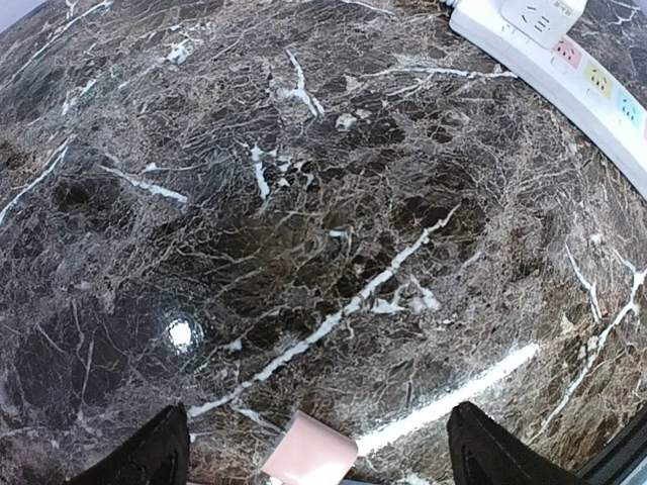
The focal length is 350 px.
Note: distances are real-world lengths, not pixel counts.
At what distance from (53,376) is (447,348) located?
28.4 centimetres

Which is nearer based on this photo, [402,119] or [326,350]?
[326,350]

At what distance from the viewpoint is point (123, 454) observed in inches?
2.40

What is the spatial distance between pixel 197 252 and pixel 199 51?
0.566 feet

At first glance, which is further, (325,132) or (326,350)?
(325,132)

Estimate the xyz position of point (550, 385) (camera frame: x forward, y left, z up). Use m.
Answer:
(0.197, -0.171, -0.103)

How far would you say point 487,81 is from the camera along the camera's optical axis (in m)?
0.247

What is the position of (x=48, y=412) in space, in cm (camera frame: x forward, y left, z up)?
(19.0, 20.6, -13.1)

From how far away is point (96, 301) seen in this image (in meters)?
0.209

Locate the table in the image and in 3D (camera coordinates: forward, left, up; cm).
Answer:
[303, 202], at (22.3, 0.7, 2.6)

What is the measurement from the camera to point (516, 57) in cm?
23.2

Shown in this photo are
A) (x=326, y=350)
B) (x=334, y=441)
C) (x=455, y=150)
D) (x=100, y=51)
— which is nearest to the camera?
(x=334, y=441)

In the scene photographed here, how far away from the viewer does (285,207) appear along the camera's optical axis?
0.223 m

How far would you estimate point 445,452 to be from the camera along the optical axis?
0.623ft

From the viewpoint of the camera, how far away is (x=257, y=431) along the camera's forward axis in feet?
0.635

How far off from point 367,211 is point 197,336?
13.5 centimetres

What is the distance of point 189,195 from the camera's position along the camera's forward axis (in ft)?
0.736

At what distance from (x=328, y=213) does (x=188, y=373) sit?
13.7cm
